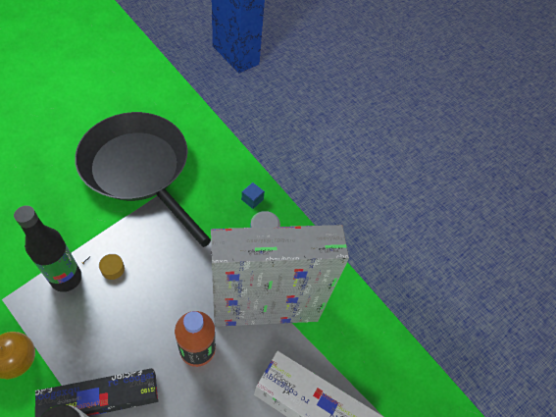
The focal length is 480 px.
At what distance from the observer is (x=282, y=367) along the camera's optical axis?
0.787m

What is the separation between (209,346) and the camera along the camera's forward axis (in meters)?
0.776

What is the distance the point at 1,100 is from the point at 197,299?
2.325 feet

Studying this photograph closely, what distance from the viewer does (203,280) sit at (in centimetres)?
92.8

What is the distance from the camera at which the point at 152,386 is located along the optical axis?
77.8cm

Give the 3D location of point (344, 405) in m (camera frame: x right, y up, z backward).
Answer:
(0.105, -0.312, -0.765)

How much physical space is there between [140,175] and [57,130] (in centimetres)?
24.2

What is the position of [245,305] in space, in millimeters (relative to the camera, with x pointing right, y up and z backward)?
(-55, -163, -804)

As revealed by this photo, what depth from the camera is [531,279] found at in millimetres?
1917

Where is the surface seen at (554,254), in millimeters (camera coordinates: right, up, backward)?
(1109, -185, -1989)

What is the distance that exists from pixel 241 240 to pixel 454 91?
2.104 m

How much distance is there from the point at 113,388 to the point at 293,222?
1.555ft

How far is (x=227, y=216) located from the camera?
1.014 m

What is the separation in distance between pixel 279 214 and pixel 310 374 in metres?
0.358

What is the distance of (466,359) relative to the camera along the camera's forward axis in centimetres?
171.5

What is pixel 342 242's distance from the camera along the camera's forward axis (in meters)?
0.696

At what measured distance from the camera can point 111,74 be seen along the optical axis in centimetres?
120.8
